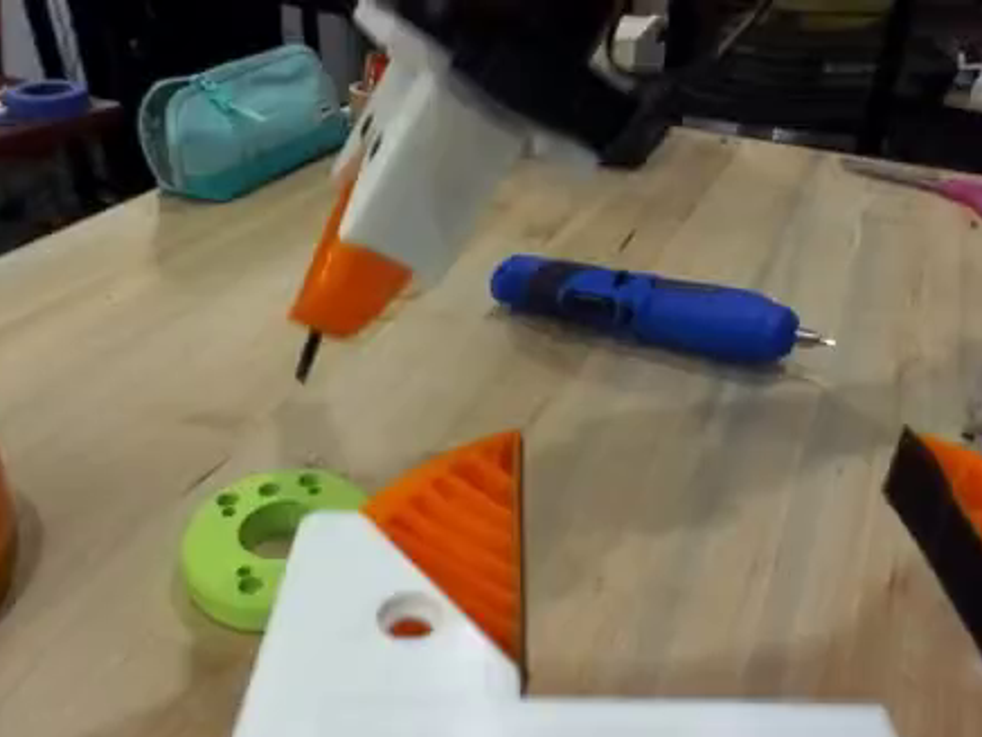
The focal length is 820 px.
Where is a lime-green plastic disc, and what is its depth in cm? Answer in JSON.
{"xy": [246, 517], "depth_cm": 37.5}
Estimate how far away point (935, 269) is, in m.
0.656
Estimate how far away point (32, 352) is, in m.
0.519
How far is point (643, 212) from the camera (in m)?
0.737
